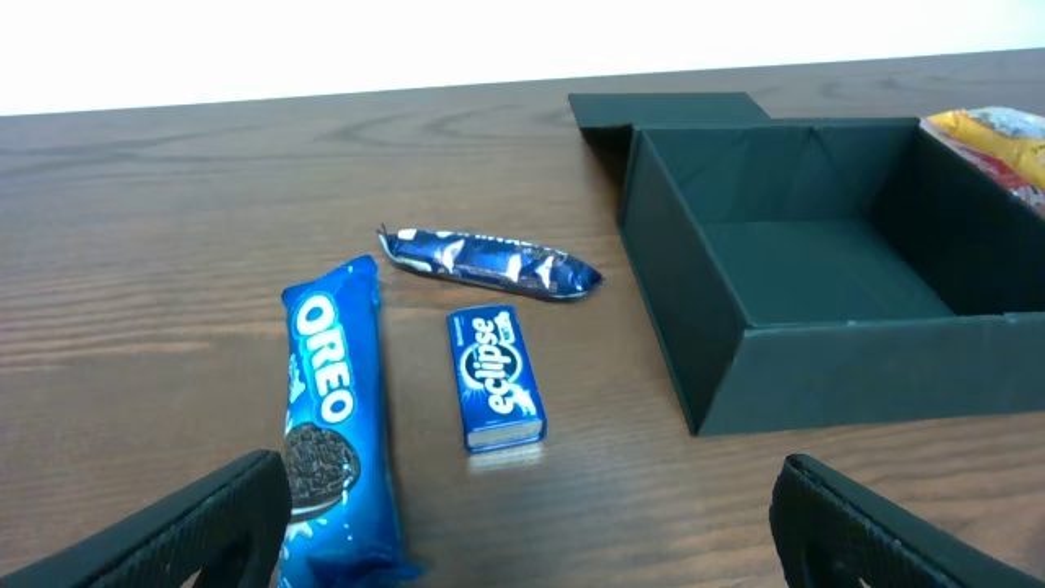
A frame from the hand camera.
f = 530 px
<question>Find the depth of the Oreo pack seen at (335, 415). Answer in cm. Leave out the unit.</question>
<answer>22.3</answer>
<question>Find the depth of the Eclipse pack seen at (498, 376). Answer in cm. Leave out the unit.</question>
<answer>26.3</answer>
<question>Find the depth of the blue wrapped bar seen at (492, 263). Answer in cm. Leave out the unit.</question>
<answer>32.7</answer>
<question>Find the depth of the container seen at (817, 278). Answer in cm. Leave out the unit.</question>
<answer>35.5</answer>
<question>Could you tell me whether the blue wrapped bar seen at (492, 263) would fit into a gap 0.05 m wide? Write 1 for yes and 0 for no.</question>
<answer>1</answer>
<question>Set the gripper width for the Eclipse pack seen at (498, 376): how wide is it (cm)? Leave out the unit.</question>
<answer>3.7</answer>
